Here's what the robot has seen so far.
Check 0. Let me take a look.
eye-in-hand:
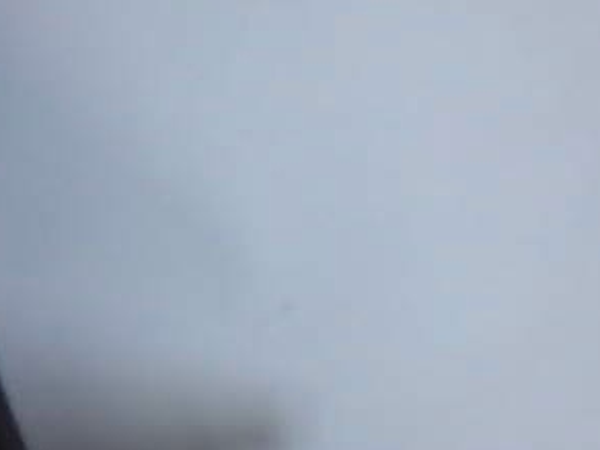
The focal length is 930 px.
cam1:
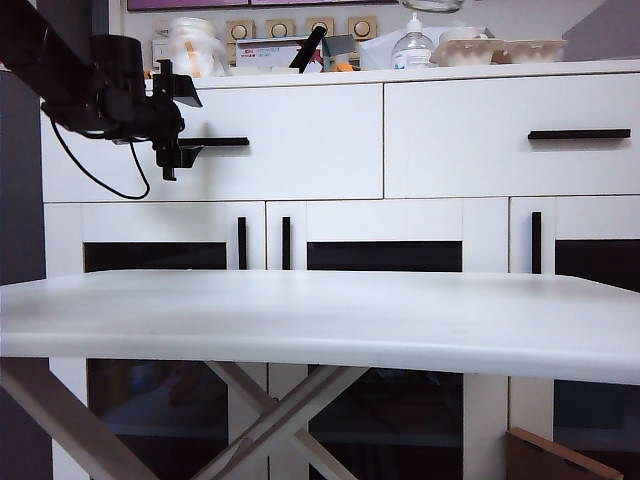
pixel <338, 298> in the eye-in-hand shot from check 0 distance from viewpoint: 120mm.
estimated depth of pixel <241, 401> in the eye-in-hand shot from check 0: 126mm.
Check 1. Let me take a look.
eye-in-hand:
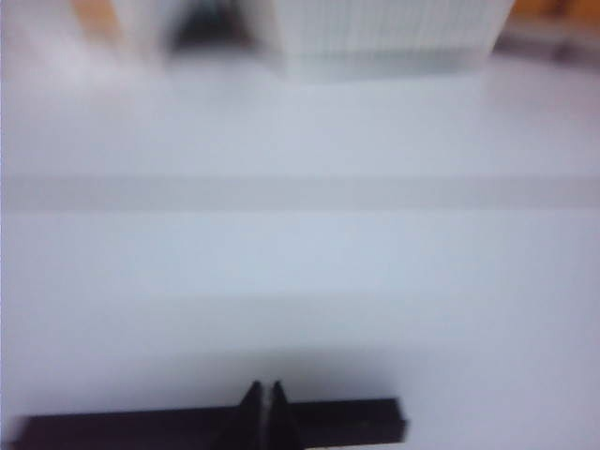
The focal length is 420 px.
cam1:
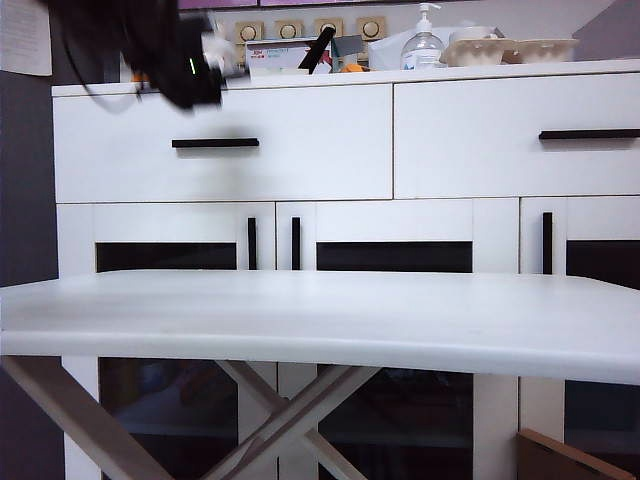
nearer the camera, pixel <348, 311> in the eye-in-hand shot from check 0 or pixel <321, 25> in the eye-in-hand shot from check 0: Pixel <321, 25> in the eye-in-hand shot from check 0.
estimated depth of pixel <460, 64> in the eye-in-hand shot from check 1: 208mm.
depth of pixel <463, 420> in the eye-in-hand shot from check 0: 138mm.
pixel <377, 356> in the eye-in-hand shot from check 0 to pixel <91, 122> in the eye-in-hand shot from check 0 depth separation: 29mm.
